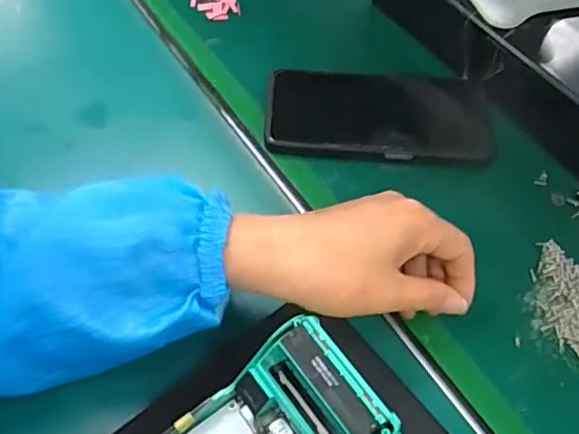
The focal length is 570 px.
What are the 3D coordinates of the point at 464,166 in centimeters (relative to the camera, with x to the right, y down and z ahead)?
(12.5, -3.6, 40.6)

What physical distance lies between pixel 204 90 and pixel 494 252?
25.3 centimetres

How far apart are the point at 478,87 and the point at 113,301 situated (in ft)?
1.043

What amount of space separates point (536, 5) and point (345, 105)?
0.154 meters

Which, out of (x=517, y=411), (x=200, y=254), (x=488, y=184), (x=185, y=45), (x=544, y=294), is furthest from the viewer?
(x=185, y=45)

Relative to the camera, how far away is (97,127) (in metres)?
0.459

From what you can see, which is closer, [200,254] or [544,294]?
[200,254]

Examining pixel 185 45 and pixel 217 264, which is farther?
pixel 185 45

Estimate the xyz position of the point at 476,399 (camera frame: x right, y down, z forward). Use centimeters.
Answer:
(10.9, 10.6, 33.3)

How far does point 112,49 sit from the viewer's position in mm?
495

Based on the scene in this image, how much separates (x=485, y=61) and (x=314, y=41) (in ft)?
0.475

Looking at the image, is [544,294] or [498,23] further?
[498,23]

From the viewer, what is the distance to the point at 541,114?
44.0cm

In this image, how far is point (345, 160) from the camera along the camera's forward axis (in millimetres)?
409

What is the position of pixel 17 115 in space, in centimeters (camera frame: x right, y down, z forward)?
(-23.3, -8.7, 48.9)

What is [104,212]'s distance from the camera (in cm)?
28.1

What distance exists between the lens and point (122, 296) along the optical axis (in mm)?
275

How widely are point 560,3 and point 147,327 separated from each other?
1.201 ft

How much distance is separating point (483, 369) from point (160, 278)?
0.197 m

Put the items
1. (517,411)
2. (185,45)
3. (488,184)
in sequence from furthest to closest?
(185,45) > (488,184) > (517,411)

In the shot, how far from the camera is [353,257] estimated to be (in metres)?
0.288

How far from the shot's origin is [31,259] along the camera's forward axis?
0.877ft

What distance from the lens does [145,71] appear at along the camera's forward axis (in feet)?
1.593
